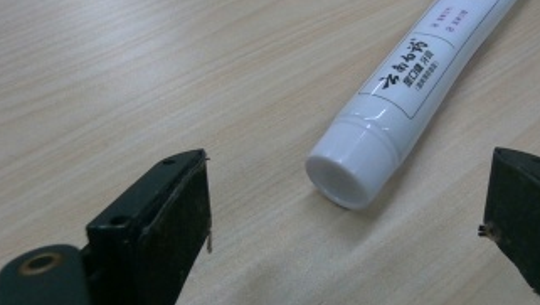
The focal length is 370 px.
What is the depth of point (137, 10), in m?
0.213
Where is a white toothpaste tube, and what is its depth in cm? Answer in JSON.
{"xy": [360, 152], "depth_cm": 12.1}
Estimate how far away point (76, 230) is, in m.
0.134
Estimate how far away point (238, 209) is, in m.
0.139
